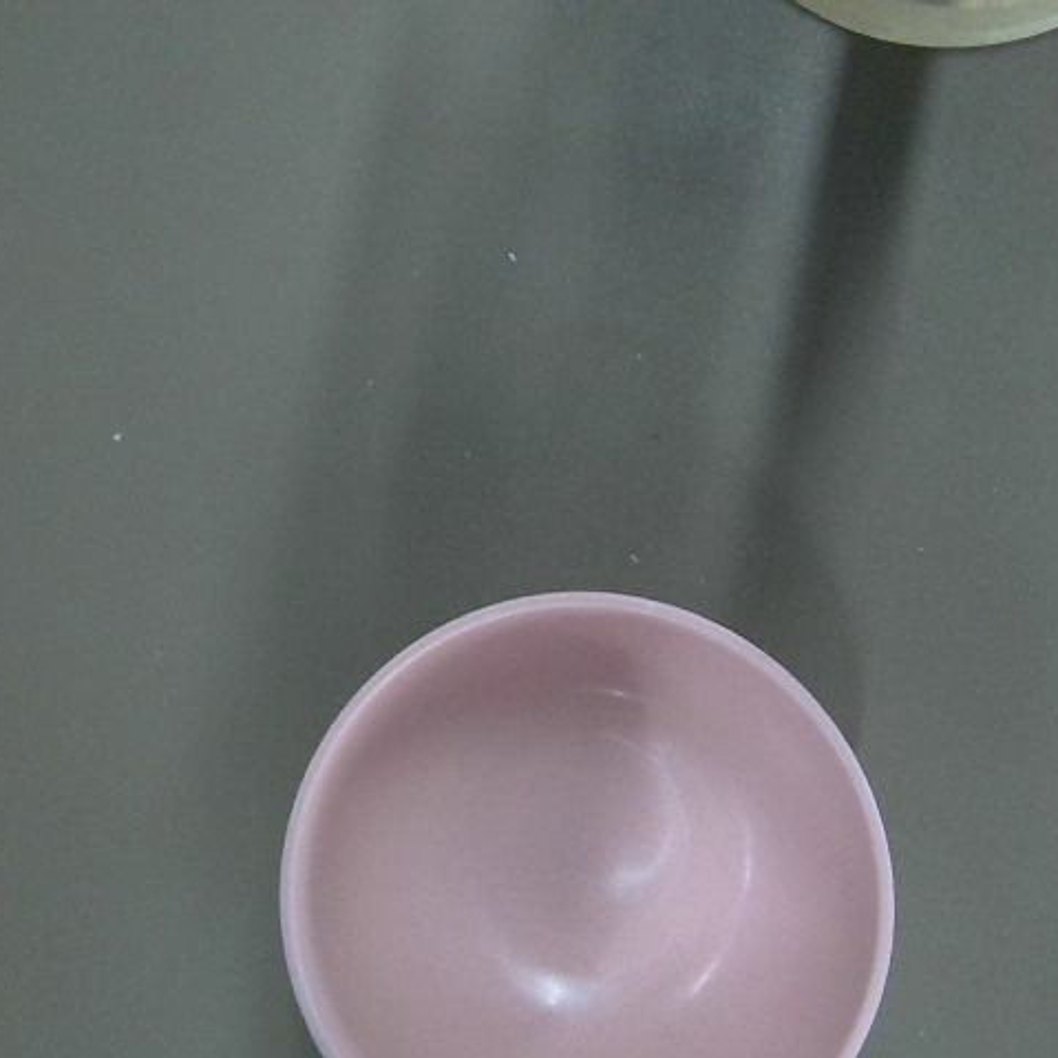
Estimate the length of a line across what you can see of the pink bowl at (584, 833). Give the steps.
Physical span ≈ 13.3 cm
Opposite edges: (290, 827), (880, 827)
Apparent span = 880 − 290 = 590 px
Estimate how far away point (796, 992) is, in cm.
24.5
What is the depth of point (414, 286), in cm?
28.9
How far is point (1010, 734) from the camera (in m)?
0.28
